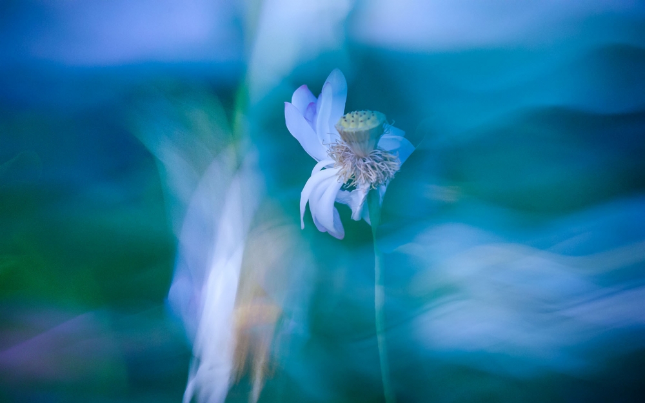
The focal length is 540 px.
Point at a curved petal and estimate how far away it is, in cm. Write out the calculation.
Location: (311, 188)
Opposite edges: (300, 227), (325, 169)
Apparent size = sqrt((325 - 300)^2 + (227 - 169)^2) = 63 px
Real size: about 4.6 cm
Distance = focal length * real size / apparent size = 540 * 4.6 / 63 = 39.4 cm
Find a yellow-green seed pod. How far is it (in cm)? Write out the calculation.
Location: (361, 130)
Opposite edges: (343, 140), (385, 118)
Apparent size = sqrt((385 - 343)^2 + (140 - 118)^2) = 47 px
Real size: about 3.3 cm
Distance = focal length * real size / apparent size = 540 * 3.3 / 47 = 37.9 cm
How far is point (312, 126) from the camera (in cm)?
38.8
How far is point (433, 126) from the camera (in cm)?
38.1
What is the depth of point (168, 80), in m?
0.41
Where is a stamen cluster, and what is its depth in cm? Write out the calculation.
Location: (364, 166)
Opposite edges: (329, 156), (396, 171)
Apparent size = sqrt((396 - 329)^2 + (171 - 156)^2) = 69 px
Real size: about 4.9 cm
Distance = focal length * real size / apparent size = 540 * 4.9 / 69 = 38.3 cm
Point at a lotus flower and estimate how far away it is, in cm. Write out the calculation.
Location: (342, 152)
Opposite edges: (329, 75), (344, 236)
Apparent size = sqrt((344 - 329)^2 + (236 - 75)^2) = 162 px
Real size: about 11.5 cm
Distance = focal length * real size / apparent size = 540 * 11.5 / 162 = 38.3 cm
